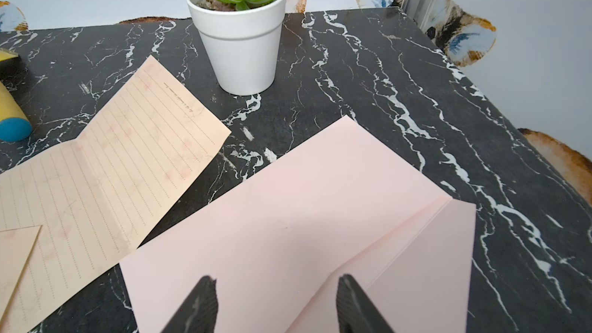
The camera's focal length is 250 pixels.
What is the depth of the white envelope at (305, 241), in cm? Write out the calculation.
Physical size: about 22.0 cm
Edge pixels: (151, 241), (472, 241)
Size in pixels = 472 - 151 = 321 px
Distance from the camera = focal length * physical size / size in pixels = 250 * 22.0 / 321 = 17.1 cm
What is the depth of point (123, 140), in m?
0.215
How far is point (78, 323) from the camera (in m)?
0.146
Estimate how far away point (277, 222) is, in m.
0.180
